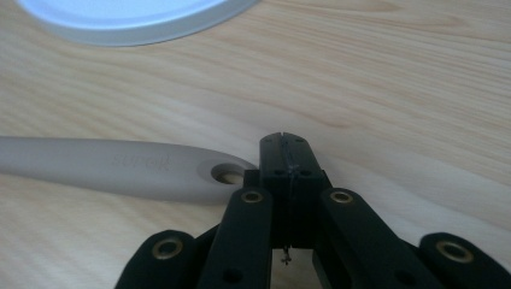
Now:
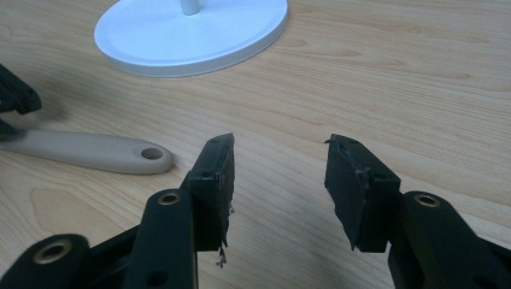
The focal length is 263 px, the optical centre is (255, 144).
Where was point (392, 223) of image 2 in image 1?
on the gripper
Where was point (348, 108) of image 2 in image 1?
[384, 100]
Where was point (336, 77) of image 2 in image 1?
[365, 47]
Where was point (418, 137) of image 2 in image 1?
[493, 151]
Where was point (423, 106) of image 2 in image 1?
[498, 96]
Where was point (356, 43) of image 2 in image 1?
out of view
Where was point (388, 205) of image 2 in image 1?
on the gripper
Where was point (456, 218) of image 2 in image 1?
on the gripper
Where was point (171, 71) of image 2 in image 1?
[121, 37]
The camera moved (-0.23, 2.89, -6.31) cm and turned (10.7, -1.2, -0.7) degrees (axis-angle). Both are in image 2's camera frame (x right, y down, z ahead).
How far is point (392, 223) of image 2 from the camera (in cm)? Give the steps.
In image 1: it moves with the camera, so can't triangulate
Depth ≈ 7.5 cm
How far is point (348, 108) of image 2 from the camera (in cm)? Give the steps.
In image 1: (384, 100)
Lens distortion: small
Without the rotation = (384, 100) rotated by (-10.7, 1.2, 0.7) degrees = (389, 151)
Parallax in y = 151 - 108 = 43 px
Pixels from centre = 151 - 144 = 7 px
Depth = (focal length · move down - pixels from centre · move ahead) / parallax = (263 · 2.89 - 7 · (-6.31)) / 43 = (760.07 - (-44.17)) / 43 = 804.24 / 43 = 18.7 cm
